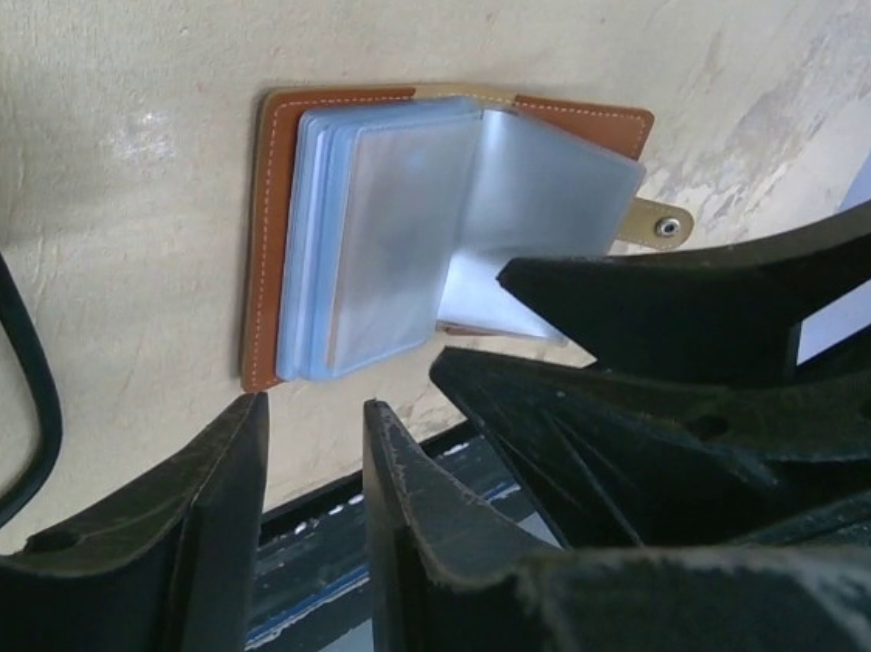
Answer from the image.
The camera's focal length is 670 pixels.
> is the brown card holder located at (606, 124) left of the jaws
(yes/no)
no
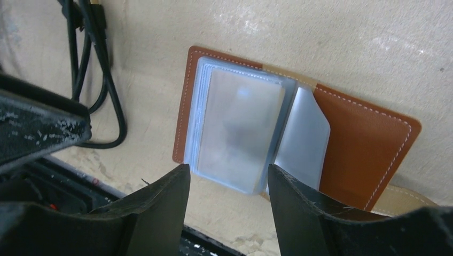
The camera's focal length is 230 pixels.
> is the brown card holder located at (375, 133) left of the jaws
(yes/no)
no
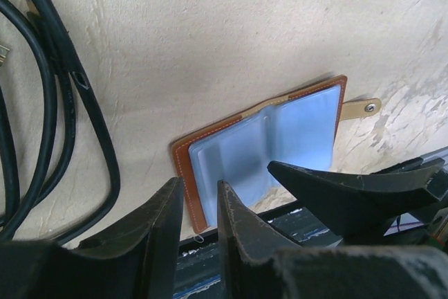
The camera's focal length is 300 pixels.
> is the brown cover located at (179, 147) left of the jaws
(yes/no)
yes
